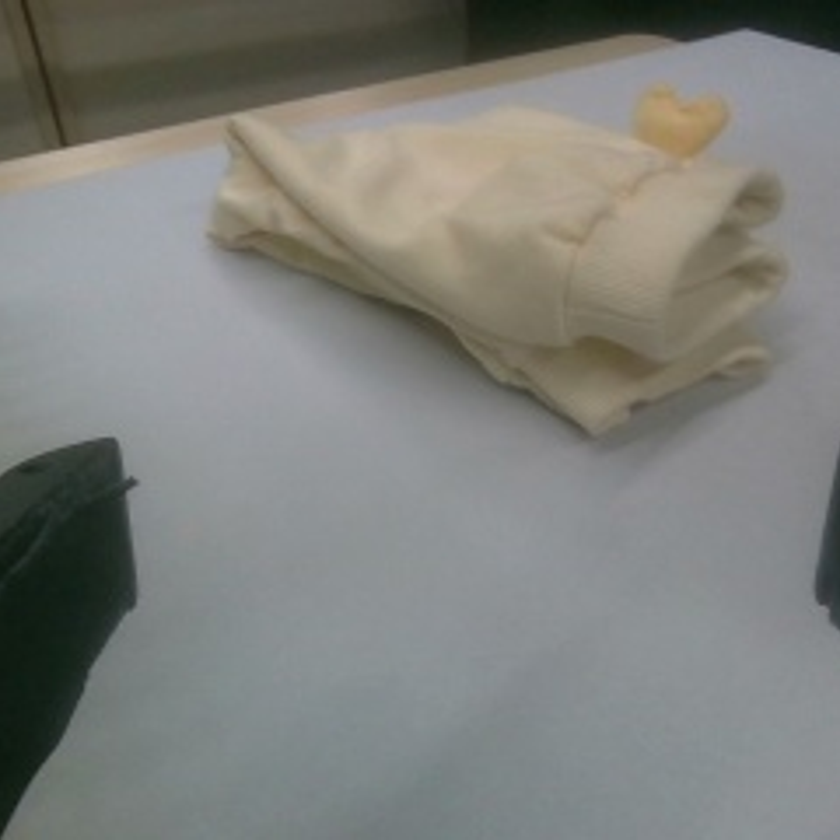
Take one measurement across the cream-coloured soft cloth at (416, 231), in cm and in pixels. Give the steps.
Physical size ≈ 19.9 cm
Opposite edges: (224, 180), (742, 319)
Size in the image = sqrt((742 - 224)^2 + (319 - 180)^2) = 536 px
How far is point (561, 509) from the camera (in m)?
0.209
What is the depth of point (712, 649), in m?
0.175
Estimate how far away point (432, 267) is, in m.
0.232
